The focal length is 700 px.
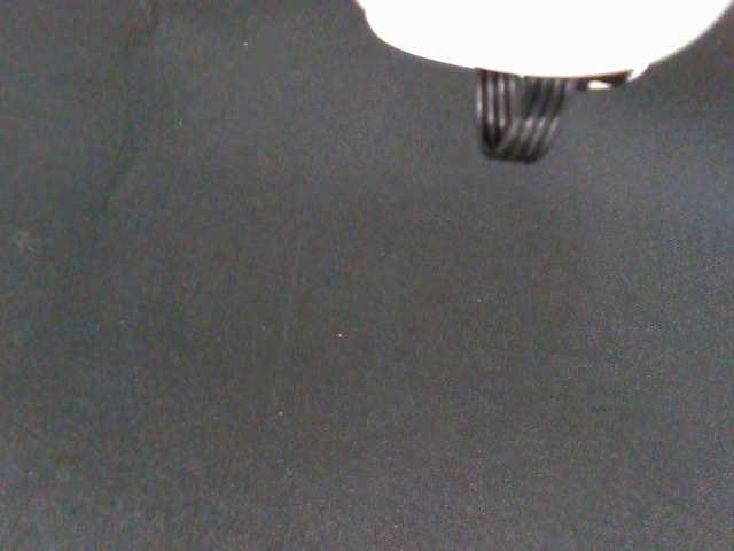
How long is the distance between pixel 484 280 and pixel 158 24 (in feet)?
0.42

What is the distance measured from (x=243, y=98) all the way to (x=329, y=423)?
0.10 metres

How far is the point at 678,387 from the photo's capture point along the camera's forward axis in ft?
0.67

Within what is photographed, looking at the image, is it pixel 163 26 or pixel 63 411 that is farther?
pixel 163 26

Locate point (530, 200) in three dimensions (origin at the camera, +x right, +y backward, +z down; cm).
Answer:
(4.9, -21.3, -2.3)

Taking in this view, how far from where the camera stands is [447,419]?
0.654 feet

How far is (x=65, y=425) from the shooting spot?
0.20 meters

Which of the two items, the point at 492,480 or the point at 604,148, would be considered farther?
the point at 604,148

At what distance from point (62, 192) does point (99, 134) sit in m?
0.02

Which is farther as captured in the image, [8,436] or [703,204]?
[703,204]

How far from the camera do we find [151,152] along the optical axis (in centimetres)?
21.1

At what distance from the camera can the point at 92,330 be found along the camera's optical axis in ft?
0.66

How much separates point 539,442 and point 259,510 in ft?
0.26

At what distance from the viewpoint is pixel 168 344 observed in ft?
0.66

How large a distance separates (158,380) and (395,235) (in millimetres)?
80

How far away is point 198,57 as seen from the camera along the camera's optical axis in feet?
0.71

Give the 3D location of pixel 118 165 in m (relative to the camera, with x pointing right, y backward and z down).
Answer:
(-0.075, -0.210, -0.033)

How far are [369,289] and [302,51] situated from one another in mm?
78

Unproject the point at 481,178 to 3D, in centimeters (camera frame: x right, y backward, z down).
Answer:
(3.4, -21.4, -3.0)

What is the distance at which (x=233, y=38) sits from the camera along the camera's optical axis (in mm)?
219

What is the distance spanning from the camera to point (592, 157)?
0.22 m
